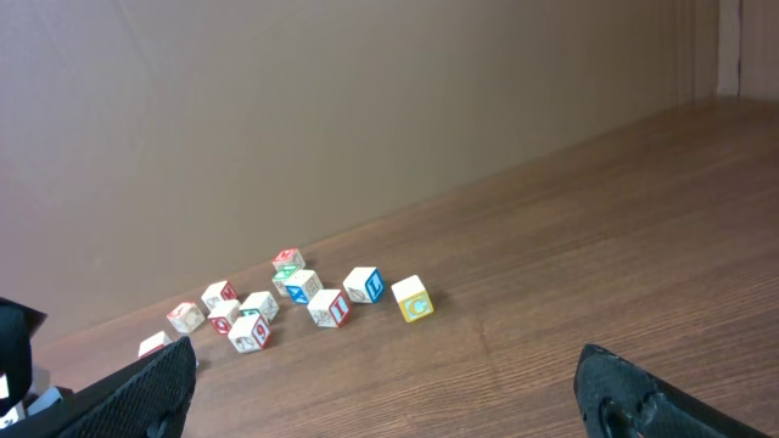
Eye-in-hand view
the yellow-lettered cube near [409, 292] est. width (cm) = 3
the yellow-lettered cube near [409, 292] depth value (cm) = 39
